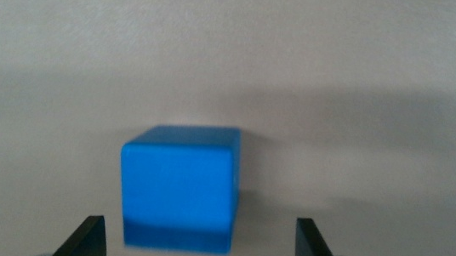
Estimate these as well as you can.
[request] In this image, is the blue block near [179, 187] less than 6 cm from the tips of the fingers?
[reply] Yes.
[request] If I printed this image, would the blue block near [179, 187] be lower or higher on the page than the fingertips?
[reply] Higher.
